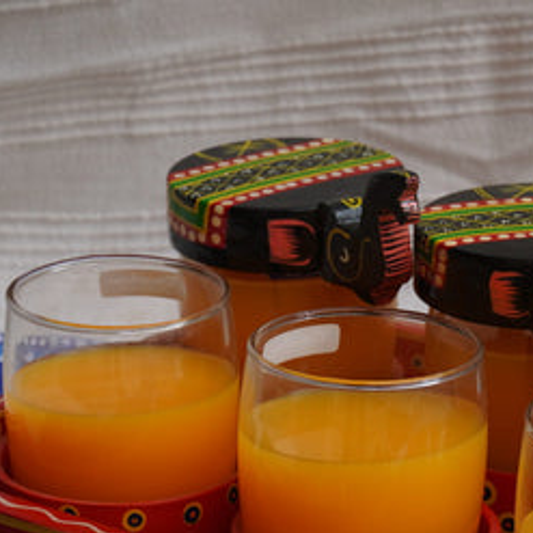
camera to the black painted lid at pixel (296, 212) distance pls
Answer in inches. About 39.2 inches from the camera.
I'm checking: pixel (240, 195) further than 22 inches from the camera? Yes.
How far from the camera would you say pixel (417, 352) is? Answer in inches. 37.8 inches or so.
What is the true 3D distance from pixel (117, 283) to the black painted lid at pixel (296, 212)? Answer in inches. Around 3.0 inches, point to point.
